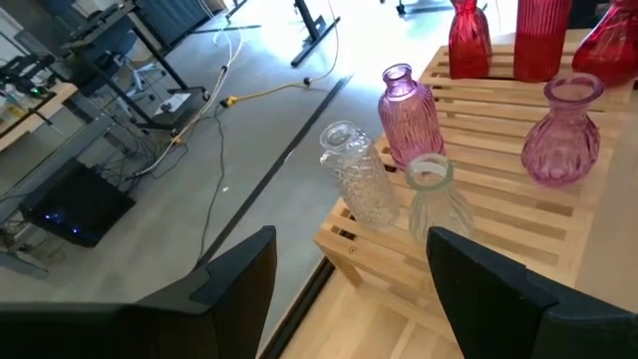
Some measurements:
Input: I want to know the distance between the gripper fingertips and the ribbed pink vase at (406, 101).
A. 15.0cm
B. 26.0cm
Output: B
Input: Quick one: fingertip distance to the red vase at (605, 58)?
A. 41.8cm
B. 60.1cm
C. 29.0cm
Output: A
